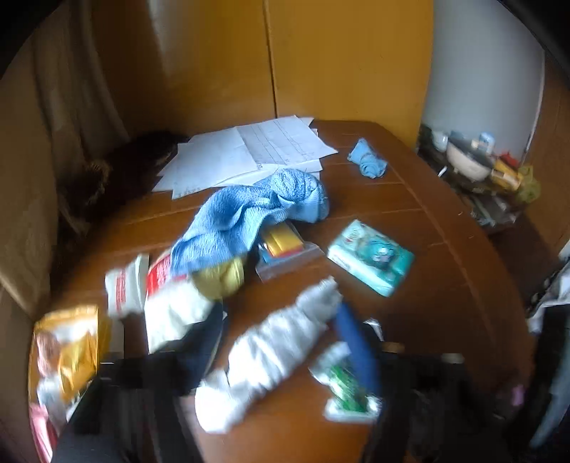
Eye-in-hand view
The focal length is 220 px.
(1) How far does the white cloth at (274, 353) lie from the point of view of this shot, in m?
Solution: approx. 0.133 m
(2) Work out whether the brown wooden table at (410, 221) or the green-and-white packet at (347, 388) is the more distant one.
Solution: the brown wooden table
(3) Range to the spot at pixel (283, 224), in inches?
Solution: approx. 8.9 in
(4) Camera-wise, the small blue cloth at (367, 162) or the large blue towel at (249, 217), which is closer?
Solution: the large blue towel
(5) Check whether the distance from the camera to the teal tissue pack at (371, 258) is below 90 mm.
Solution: no
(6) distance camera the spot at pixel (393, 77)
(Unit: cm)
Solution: approx. 39.3 cm
